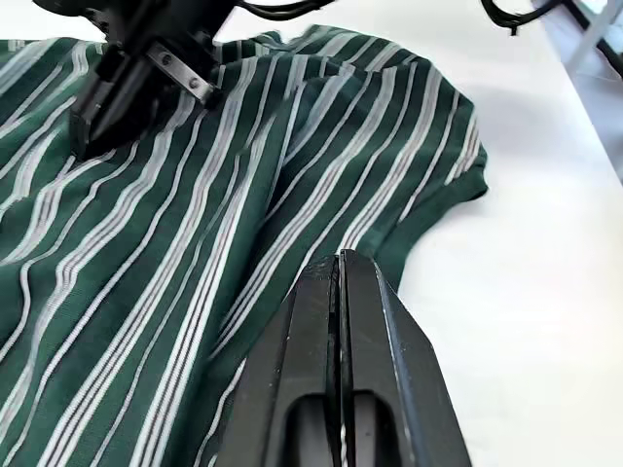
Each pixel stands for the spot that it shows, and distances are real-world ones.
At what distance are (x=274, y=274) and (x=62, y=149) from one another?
174 mm

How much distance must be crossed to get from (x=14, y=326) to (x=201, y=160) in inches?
5.24

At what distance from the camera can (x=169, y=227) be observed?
0.18m

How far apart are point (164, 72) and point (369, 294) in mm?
209

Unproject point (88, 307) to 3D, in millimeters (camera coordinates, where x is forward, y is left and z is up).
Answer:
(144, 113, -30)

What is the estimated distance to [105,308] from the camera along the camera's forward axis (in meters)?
0.15

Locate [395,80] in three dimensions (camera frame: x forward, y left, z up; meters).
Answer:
(0.235, -0.060, 0.133)

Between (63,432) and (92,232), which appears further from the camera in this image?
(92,232)

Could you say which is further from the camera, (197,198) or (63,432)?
(197,198)

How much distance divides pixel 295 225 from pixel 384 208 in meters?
0.06

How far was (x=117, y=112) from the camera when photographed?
19.1 cm

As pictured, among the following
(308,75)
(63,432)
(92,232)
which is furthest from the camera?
(308,75)

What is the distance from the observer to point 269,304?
0.15 meters

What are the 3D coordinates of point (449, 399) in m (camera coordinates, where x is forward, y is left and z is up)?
(0.054, -0.024, -0.028)

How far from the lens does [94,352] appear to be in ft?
0.45

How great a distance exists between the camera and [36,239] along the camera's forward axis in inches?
6.43

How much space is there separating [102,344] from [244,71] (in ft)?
0.67

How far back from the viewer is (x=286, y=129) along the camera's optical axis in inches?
7.77

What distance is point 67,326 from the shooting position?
0.454 feet

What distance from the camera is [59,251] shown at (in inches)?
6.25

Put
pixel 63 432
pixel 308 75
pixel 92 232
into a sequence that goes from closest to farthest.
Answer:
pixel 63 432
pixel 92 232
pixel 308 75

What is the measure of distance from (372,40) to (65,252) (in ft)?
0.91
